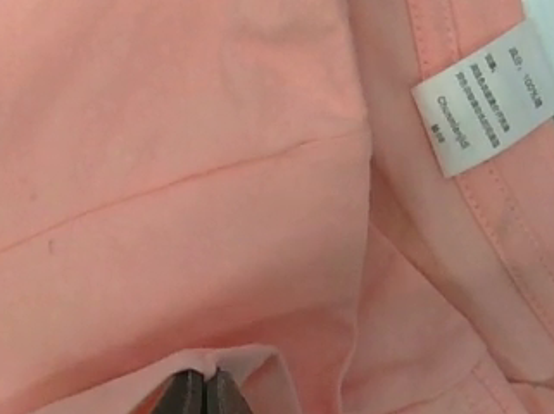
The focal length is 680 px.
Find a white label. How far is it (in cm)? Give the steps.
Pixel: (482, 104)
Edges: (464, 59), (514, 142)
Apparent size = sqrt((514 - 464)**2 + (142 - 59)**2) = 97 px
True size ~ 2.5 cm
Distance = focal length * true size / apparent size = 680 * 2.5 / 97 = 17.5 cm
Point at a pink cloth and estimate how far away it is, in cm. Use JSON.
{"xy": [111, 154], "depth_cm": 19.7}
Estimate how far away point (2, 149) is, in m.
0.205
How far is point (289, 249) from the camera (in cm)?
17.8
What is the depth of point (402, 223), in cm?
18.8
